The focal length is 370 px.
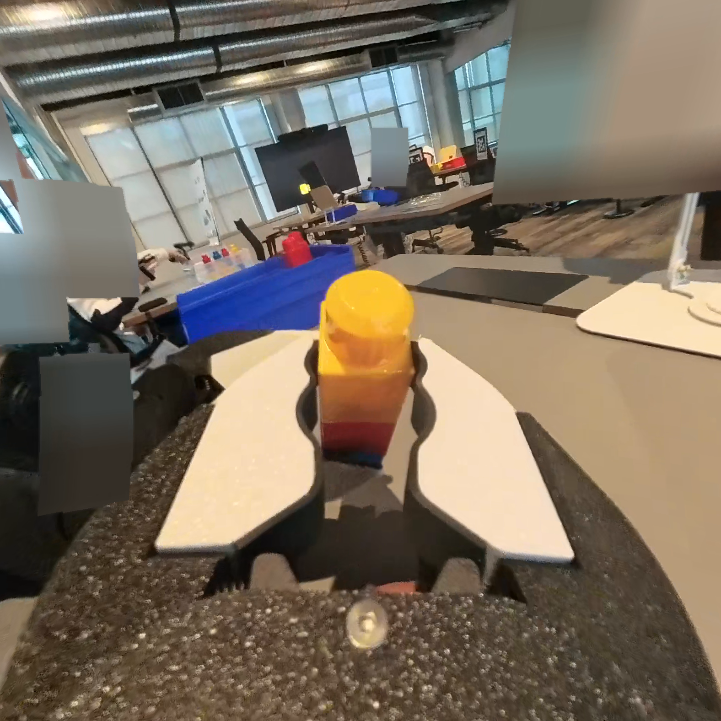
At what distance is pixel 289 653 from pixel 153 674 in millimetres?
16

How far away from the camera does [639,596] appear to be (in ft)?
0.178

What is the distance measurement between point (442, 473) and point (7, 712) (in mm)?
68

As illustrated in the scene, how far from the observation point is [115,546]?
0.200 ft

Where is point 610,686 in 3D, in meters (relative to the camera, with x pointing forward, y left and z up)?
(0.043, -0.030, -0.038)

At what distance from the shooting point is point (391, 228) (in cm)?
297.2

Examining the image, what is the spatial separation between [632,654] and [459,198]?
2713mm

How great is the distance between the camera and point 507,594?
6.0 centimetres

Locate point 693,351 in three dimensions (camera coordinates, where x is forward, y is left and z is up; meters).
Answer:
(0.281, -0.257, 0.007)

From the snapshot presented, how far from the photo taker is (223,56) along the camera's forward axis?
4.556 m

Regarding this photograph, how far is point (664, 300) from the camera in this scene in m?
0.356

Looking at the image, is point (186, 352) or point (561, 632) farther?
point (186, 352)

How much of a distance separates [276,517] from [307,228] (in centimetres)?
450.7

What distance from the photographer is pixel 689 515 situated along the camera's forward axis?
180 millimetres

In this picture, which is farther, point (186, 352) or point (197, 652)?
point (186, 352)

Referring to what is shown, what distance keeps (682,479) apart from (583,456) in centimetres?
4.8

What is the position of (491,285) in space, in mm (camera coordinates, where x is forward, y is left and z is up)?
(544, -195, 111)

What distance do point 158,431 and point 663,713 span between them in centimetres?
21.7

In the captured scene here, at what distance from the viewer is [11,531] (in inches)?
10.00

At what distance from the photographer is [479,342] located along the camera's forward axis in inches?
15.79
